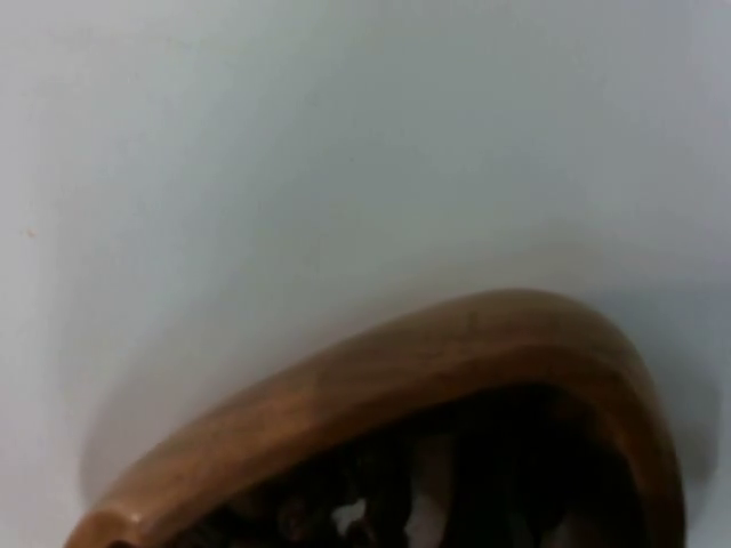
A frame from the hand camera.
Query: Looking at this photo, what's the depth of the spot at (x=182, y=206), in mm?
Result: 112 mm
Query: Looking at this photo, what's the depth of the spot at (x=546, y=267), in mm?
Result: 119 mm
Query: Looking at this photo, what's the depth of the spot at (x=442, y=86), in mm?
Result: 111 mm
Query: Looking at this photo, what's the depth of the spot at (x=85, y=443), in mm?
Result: 121 mm
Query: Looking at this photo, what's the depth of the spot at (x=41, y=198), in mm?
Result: 110 mm
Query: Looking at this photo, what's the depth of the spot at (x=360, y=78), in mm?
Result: 109 mm
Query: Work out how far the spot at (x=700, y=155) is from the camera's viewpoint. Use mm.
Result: 117 mm
